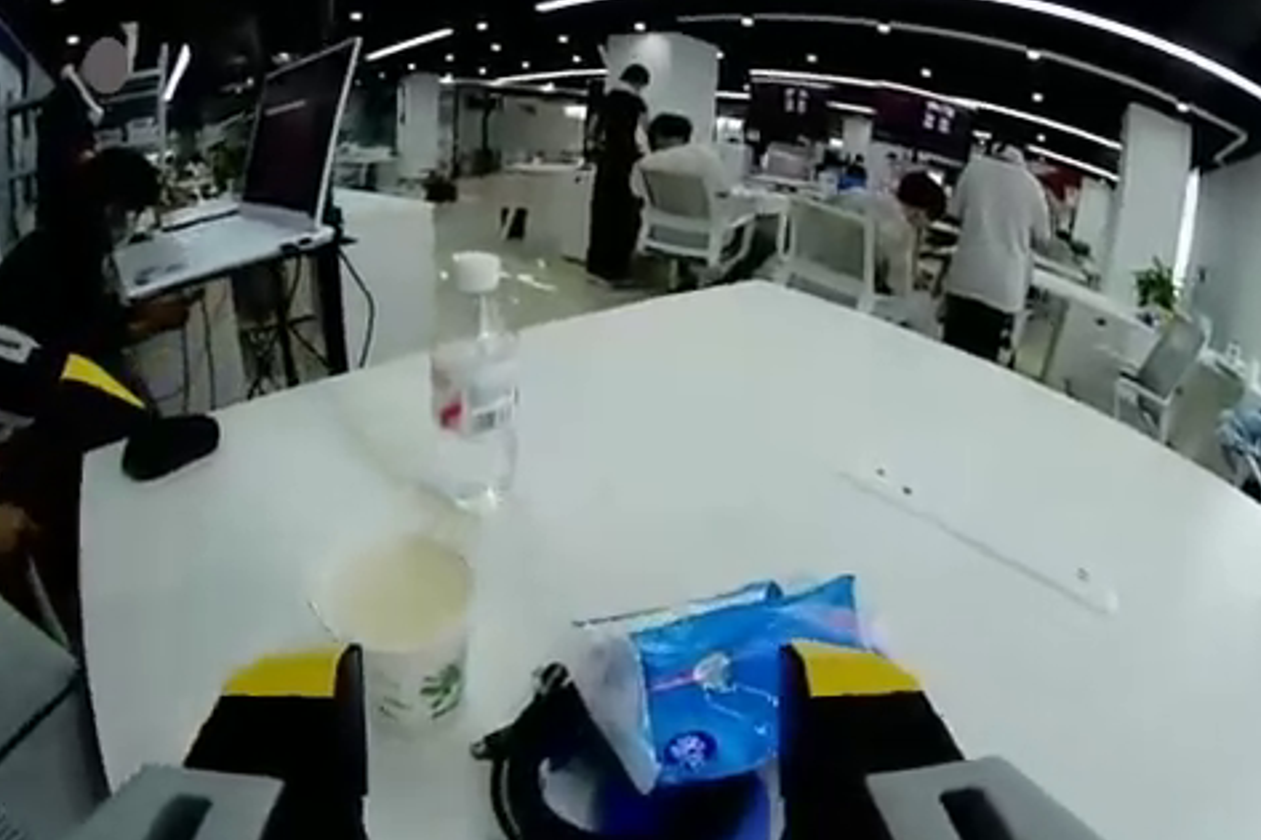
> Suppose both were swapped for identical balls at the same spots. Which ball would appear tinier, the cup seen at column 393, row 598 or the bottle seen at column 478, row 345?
The bottle.
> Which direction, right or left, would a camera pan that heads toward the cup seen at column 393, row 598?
Left.
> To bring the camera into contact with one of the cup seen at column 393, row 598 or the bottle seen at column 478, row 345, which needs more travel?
The bottle.
